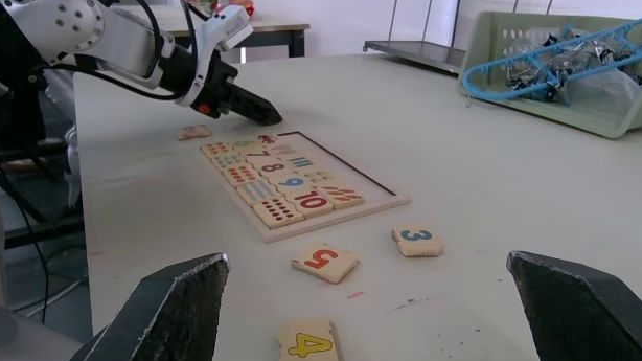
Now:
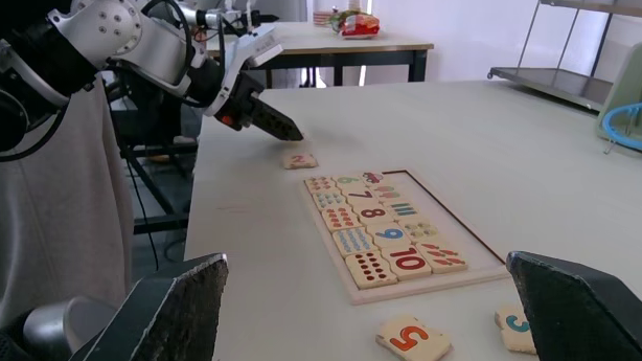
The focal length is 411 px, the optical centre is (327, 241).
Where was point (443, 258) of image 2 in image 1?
[342, 196]
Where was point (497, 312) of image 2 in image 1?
[393, 230]
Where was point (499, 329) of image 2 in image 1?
[395, 242]
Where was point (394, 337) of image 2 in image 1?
[308, 259]
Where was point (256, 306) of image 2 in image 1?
[172, 255]
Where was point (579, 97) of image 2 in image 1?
[443, 63]
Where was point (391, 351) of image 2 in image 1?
[307, 271]
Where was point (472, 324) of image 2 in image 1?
[373, 243]
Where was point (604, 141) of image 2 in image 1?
[465, 97]
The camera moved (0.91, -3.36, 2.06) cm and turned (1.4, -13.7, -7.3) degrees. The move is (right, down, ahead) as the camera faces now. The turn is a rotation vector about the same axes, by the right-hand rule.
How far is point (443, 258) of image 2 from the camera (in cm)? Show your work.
In image 1: (342, 196)
Lens distortion: small
Corrected for the turn = (342, 196) rotated by (-1.4, 13.7, 7.3) degrees = (448, 213)
Parallax in y = 213 - 258 = -45 px
Pixels from centre = 213 - 241 = -28 px
Depth = (focal length * move down - pixels from centre * move ahead) / parallax = (411 * (-3.36) - (-28) * 2.06) / (-45) = (-1380.96 - (-57.68)) / (-45) = -1323.28 / (-45) = 29.4 cm
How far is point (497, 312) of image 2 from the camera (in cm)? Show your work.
In image 1: (393, 230)
Lens distortion: small
Corrected for the turn = (393, 230) rotated by (-1.4, 13.7, 7.3) degrees = (500, 255)
Parallax in y = 255 - 312 = -57 px
Pixels from centre = 255 - 241 = 14 px
Depth = (focal length * move down - pixels from centre * move ahead) / parallax = (411 * (-3.36) - 14 * 2.06) / (-57) = (-1380.96 - 28.84) / (-57) = -1409.8 / (-57) = 24.7 cm
